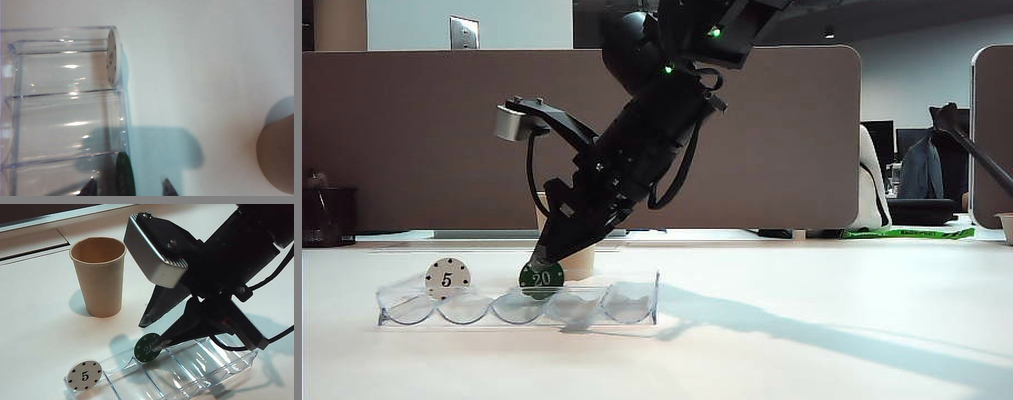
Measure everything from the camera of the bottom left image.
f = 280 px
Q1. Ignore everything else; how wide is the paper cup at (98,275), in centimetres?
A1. Maybe 5.9 centimetres.

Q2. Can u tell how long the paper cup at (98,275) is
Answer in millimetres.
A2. It's 112 millimetres long.

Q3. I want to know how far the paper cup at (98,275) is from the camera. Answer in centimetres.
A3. The paper cup at (98,275) sits about 34.9 centimetres away.

